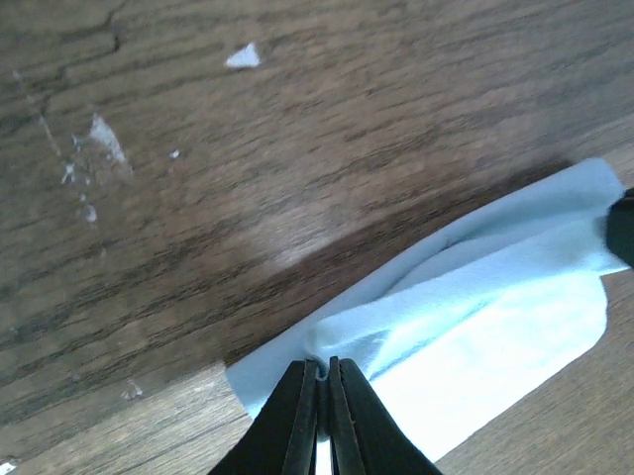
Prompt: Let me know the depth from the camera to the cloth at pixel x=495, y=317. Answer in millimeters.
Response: About 133 millimeters

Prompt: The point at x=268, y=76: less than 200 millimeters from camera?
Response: Yes

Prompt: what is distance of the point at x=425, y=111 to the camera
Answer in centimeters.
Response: About 11.0 centimeters

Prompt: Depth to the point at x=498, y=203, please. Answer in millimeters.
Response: About 122 millimeters

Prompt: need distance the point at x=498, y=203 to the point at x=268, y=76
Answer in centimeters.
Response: About 7.9 centimeters

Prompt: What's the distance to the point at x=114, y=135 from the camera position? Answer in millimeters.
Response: About 86 millimeters

